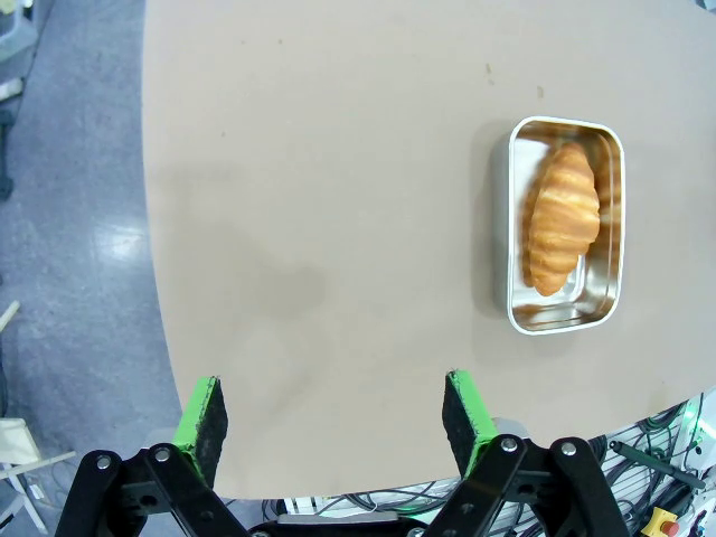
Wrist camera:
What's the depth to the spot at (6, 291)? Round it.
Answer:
113 cm or so.
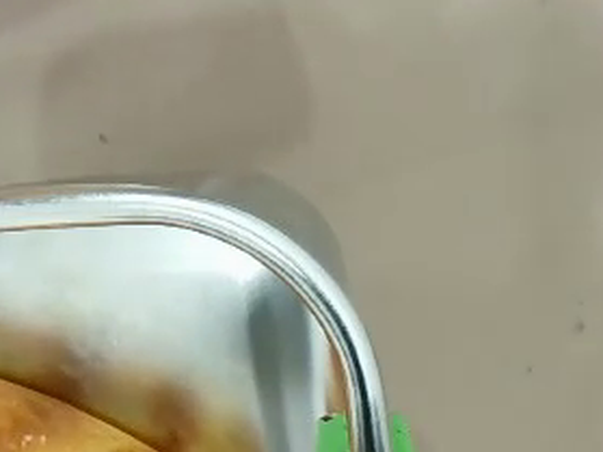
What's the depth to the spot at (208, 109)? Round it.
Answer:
29 cm or so.
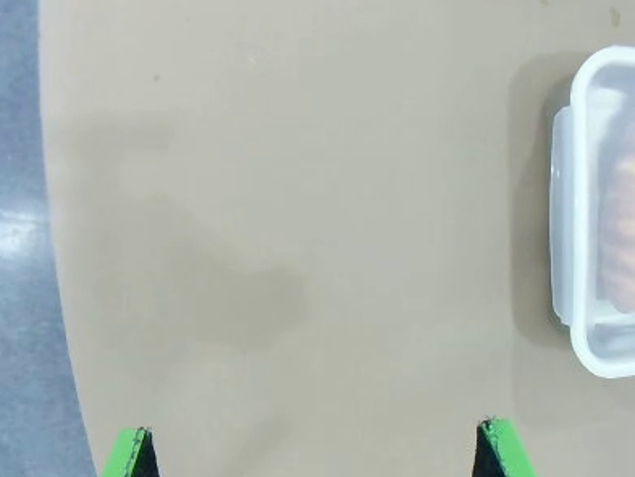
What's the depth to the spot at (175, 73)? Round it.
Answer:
34 cm or so.
